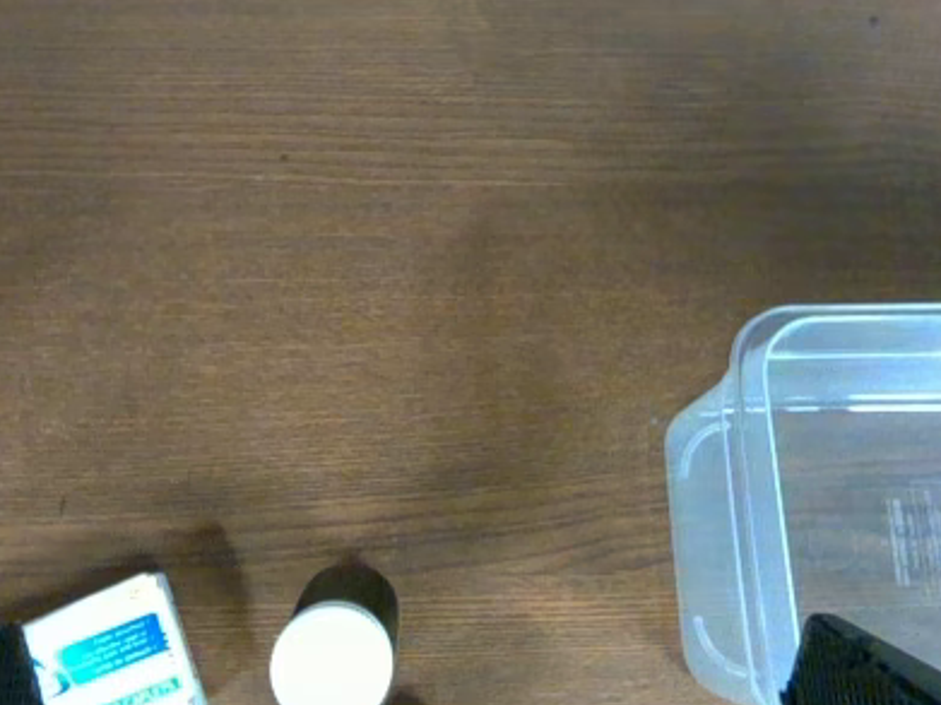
Input: Please report the left/right offset of the container at (930, 453) from the gripper.
Output: 8.4 in to the right
Input: I need the approach-axis distance from the fingertips to the container at (930, 453).
Output: Around 8.3 in
